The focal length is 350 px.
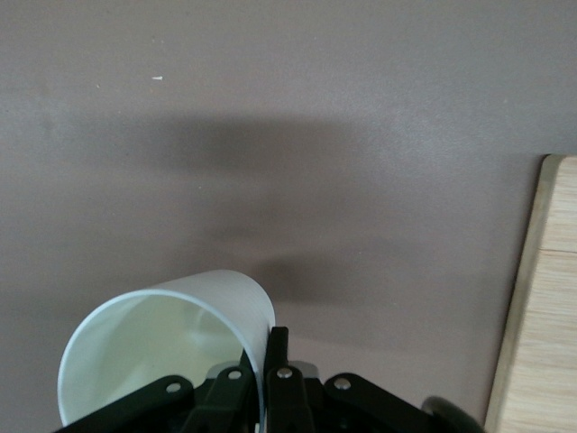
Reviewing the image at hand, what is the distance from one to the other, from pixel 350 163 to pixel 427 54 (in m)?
0.073

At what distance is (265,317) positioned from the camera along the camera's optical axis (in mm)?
172

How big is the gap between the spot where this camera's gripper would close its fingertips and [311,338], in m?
0.078

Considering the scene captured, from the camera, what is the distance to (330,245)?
0.220 metres

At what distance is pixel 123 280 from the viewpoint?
0.239 metres

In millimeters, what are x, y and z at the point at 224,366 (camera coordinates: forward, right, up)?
(129, -24, -55)

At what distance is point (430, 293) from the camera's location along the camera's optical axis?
22.0 cm

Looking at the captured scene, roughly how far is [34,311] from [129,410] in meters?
0.209

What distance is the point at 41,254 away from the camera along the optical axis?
9.50 inches

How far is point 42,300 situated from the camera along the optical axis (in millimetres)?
249

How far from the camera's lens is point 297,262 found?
22.5cm

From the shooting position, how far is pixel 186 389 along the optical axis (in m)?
0.109

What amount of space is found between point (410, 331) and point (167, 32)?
238 mm

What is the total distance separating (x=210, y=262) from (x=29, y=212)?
0.425ft

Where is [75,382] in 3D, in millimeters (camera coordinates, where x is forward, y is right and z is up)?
(134, -83, -64)

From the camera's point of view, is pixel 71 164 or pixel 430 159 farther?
pixel 71 164

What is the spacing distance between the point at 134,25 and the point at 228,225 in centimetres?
13.1

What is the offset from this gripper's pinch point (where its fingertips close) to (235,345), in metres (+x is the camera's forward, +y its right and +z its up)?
(0.043, -0.022, -0.016)

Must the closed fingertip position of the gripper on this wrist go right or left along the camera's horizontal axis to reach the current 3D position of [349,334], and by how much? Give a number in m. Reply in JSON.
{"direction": "right", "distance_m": 0.050}

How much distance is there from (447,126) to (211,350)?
190mm

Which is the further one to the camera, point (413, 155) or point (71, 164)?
point (71, 164)

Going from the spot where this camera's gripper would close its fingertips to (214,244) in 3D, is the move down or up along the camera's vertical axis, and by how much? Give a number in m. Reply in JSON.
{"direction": "up", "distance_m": 0.043}

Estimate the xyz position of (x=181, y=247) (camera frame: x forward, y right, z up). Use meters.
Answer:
(0.230, -0.072, -0.020)

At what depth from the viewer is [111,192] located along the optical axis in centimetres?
22.7
